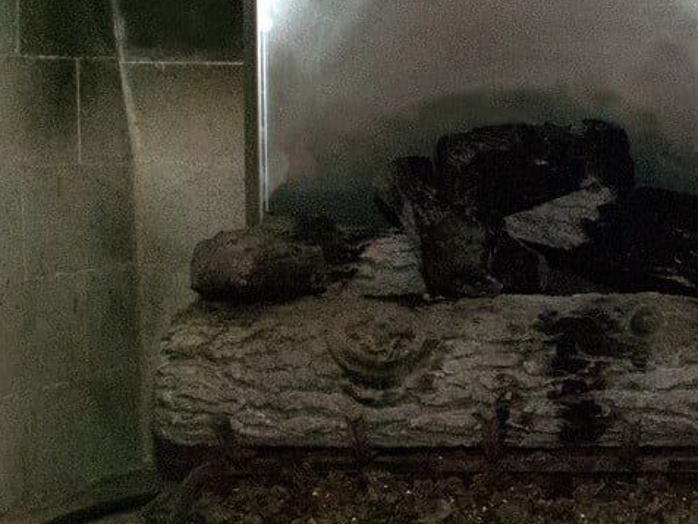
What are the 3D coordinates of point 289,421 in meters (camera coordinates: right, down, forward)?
(-0.11, 0.31, 2.95)

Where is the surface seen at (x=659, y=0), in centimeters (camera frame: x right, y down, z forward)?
(67, -57, 320)

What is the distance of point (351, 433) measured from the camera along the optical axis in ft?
9.58

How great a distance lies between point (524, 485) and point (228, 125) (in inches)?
44.3

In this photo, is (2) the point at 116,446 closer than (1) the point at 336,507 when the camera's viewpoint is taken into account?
No

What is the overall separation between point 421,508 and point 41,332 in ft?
3.13

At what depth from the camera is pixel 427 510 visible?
2803mm

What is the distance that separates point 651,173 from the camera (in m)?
3.21

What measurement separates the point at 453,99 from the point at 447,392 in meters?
0.71

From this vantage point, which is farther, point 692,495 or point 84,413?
point 84,413

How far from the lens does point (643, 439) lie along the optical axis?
286 cm

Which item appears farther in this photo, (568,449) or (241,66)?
(241,66)

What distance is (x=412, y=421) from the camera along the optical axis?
2.91m

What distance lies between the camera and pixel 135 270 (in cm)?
360

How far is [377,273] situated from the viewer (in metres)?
3.09

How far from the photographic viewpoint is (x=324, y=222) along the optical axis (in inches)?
128

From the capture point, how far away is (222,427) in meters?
2.98

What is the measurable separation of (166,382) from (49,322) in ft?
1.37

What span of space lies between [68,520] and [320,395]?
537mm

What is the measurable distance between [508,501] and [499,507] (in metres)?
0.04

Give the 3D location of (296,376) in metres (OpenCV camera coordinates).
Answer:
(-0.10, 0.22, 2.95)
